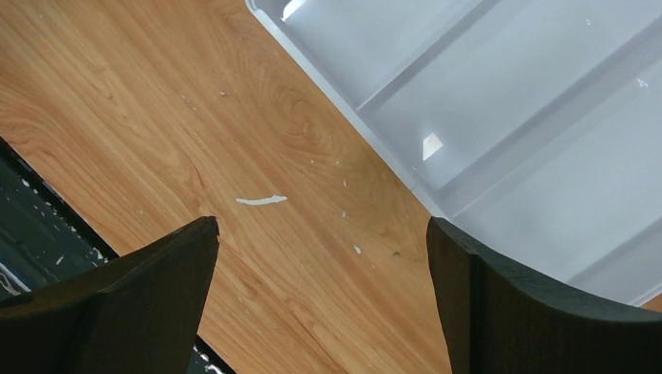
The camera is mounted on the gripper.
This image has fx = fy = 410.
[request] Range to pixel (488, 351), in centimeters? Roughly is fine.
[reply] 9
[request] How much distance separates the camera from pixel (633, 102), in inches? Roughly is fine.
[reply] 9
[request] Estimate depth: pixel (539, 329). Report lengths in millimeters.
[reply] 67
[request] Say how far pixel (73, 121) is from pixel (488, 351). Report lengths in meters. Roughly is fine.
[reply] 0.29
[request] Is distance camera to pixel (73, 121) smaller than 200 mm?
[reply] nope
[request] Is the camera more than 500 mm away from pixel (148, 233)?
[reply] nope
